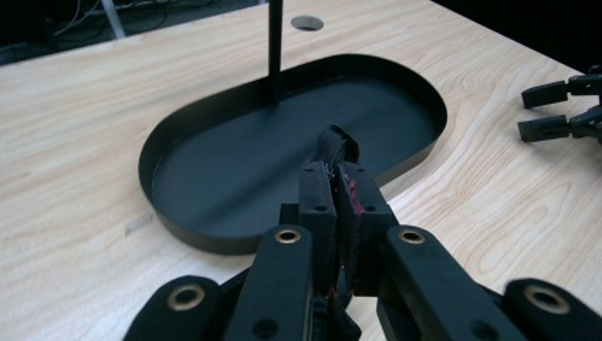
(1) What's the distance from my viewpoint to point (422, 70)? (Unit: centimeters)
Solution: It's about 39.9 centimeters away.
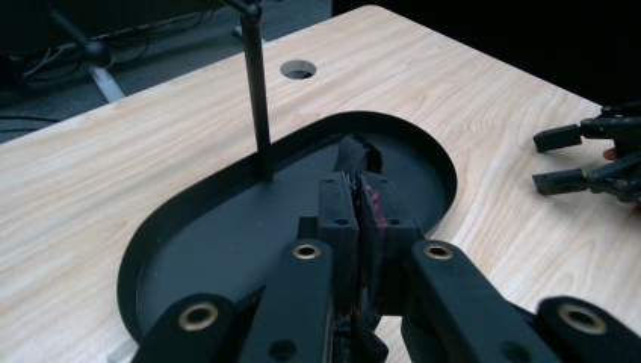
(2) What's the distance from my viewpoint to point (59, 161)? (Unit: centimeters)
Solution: It's about 32.4 centimeters away.
